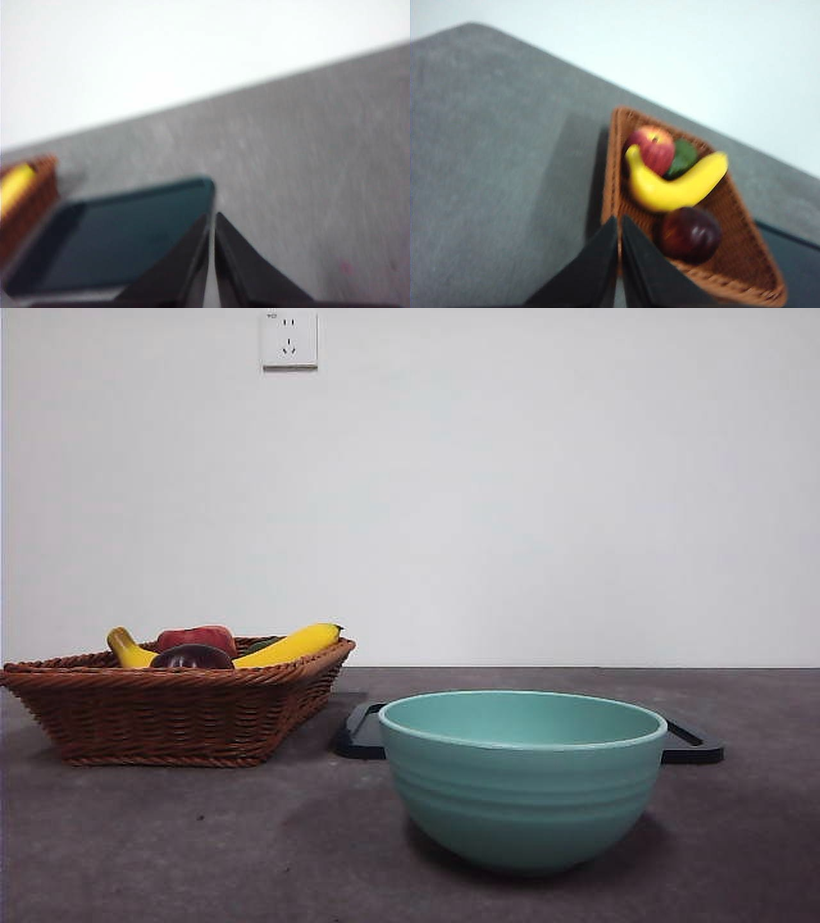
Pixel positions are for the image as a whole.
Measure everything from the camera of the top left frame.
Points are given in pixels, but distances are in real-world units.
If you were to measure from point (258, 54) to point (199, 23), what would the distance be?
5.91 inches

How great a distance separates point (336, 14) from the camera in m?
0.61

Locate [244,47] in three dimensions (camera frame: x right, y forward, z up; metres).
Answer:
(0.079, 0.667, 0.244)

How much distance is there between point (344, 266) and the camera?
25.3 cm

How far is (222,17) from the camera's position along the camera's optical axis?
641 millimetres

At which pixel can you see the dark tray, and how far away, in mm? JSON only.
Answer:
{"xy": [108, 240], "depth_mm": 376}

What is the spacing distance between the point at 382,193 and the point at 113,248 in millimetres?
317

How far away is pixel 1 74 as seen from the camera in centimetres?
76.9

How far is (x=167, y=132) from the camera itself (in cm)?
63.2

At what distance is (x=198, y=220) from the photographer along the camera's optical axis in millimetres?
115

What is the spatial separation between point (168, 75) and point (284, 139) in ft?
1.25

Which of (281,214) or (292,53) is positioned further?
(292,53)

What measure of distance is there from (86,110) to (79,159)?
0.641ft

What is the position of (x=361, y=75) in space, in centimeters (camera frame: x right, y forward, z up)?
(30.0, 57.5, 15.4)

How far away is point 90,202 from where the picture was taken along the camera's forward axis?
1.542 feet

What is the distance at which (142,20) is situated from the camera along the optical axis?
66.3 cm

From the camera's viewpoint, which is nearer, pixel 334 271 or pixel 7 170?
pixel 334 271

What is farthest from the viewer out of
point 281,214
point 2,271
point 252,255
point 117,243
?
point 2,271
